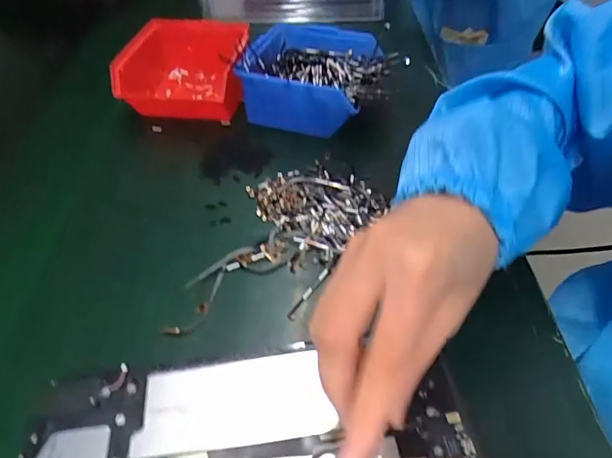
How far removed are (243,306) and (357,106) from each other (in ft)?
0.741

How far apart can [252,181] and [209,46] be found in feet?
0.704

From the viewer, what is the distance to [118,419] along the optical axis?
26.0 cm

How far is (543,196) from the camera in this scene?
9.46 inches

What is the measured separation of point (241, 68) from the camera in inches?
18.10

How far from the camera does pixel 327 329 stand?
0.189m

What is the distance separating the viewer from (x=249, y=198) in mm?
419

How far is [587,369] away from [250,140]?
36.4 cm

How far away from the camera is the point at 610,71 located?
29.0 cm

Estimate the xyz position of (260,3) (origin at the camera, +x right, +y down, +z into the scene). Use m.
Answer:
(-0.071, -0.353, 0.711)

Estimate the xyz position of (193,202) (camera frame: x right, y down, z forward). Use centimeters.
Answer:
(-10.3, -2.4, 41.7)

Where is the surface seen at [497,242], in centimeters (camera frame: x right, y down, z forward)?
(9.3, 0.6, 22.2)

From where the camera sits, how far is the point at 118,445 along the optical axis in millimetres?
251

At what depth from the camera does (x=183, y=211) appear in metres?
0.413

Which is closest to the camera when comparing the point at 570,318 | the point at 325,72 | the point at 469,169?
the point at 469,169

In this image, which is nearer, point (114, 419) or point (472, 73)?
point (114, 419)

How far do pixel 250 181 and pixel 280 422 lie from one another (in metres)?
0.244

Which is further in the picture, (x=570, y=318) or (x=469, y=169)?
(x=570, y=318)

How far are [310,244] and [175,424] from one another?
17.1cm

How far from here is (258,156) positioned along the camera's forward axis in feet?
1.549

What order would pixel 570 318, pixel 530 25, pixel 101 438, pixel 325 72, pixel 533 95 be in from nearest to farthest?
1. pixel 101 438
2. pixel 533 95
3. pixel 570 318
4. pixel 325 72
5. pixel 530 25

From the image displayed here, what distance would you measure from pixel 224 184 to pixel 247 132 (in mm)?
94

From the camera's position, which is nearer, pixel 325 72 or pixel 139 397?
pixel 139 397
